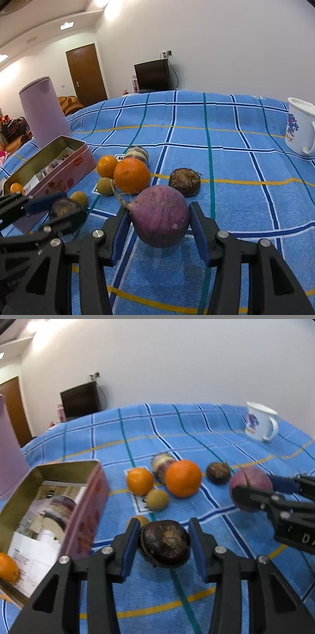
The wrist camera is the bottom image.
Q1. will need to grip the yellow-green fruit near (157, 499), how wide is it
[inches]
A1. 1.1 in

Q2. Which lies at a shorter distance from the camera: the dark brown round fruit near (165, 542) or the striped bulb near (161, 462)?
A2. The dark brown round fruit

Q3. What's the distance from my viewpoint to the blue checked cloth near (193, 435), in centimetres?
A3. 34.4 cm

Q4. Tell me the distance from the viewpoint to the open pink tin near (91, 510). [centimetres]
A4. 14.8 cm

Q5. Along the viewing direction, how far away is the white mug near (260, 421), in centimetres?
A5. 31.0 cm

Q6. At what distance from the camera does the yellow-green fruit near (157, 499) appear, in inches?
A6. 6.7 in

